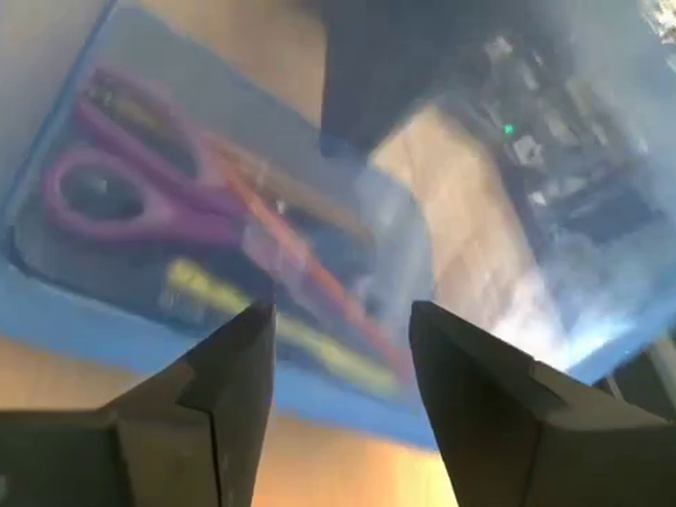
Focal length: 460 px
Question: Please tell me the depth of the surface at <518, 461> as seen from the camera.
Answer: around 6.8 cm

Question: Please tell me the depth of the surface at <19, 362> as seen from the camera.
Answer: around 13.1 cm

Question: Please tell me the depth of the surface at <334, 466> as seen from the camera.
Answer: around 20.2 cm

Question: Please tell me the depth of the surface at <634, 430> as seen from the camera.
Answer: around 5.0 cm

